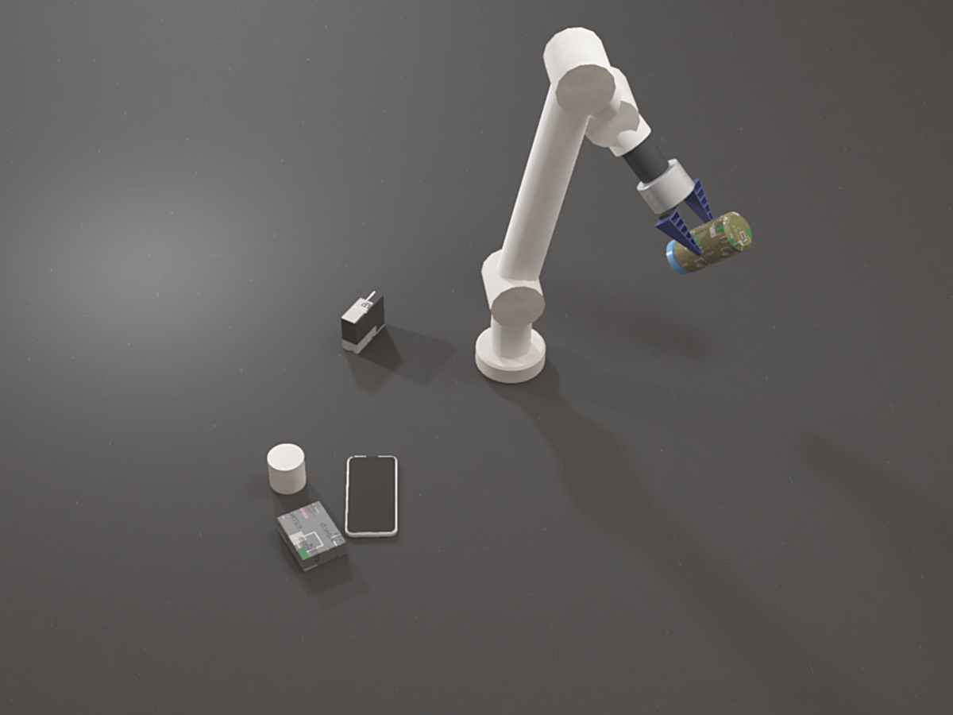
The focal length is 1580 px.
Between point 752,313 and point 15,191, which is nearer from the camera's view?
point 752,313

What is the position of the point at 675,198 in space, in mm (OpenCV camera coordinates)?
(301, -241, 2394)

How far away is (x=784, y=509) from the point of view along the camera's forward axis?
2.341m

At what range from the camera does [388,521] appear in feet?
7.553

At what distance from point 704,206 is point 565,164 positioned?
0.986 feet

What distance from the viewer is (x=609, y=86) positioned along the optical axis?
7.124 ft

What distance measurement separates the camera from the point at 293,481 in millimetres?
2334

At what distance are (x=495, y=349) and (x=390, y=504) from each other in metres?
0.338

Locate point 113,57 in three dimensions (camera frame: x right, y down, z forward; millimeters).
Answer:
(-733, -606, 3199)

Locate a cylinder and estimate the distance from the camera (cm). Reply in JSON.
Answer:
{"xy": [287, 469], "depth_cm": 231.5}

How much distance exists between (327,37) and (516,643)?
5.147ft

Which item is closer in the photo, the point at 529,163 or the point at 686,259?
the point at 529,163

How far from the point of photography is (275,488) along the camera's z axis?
2.347m

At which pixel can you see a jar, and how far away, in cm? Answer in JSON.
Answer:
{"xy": [711, 244], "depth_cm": 241.3}

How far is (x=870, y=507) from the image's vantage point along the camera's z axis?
2.347 metres

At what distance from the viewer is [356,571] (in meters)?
2.244

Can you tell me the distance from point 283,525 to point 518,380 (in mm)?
473

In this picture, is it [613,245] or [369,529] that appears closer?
[369,529]

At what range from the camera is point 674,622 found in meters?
2.187
